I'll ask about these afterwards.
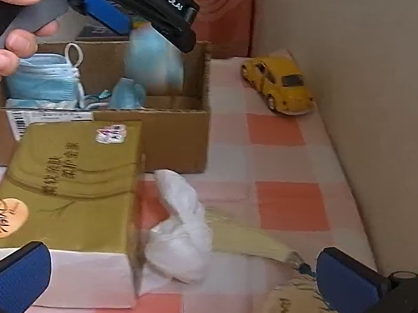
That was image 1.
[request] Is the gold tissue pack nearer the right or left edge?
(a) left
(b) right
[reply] a
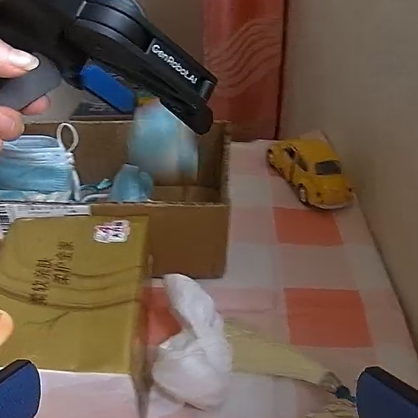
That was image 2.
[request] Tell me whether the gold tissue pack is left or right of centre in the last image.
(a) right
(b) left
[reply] b
